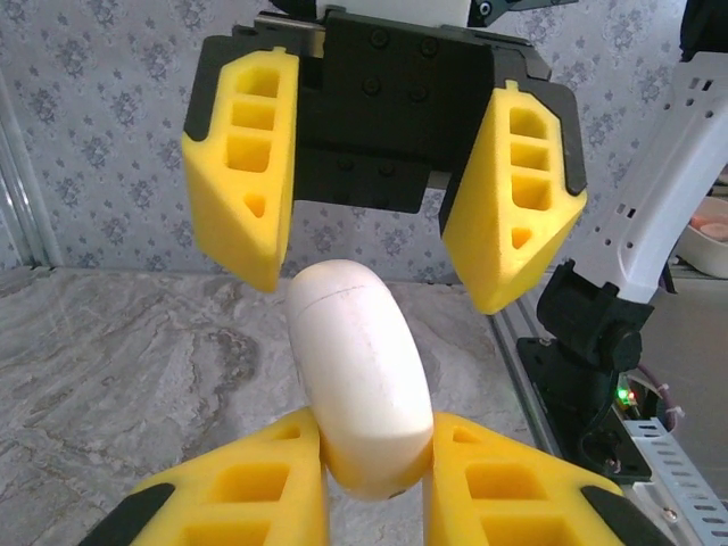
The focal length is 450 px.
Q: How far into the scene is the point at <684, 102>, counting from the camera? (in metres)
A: 0.339 m.
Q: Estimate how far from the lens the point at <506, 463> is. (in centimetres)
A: 6.9 cm.
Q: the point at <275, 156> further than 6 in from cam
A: No.
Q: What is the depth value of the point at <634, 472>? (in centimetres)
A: 38.9 cm.
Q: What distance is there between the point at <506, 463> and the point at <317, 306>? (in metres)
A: 0.040 m.
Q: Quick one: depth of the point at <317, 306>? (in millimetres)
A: 79 mm.
